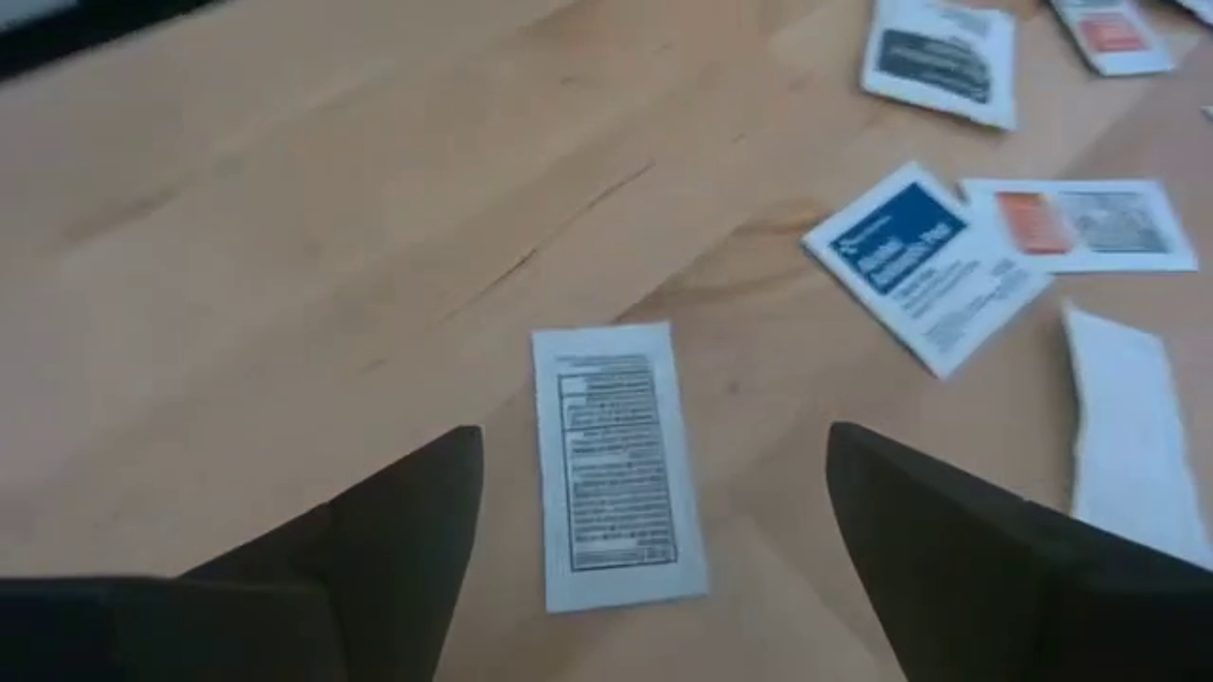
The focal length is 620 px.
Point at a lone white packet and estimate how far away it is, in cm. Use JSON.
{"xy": [611, 465], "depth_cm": 13.2}
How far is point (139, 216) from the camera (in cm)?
14.5
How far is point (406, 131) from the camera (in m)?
0.164
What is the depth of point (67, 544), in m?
0.115
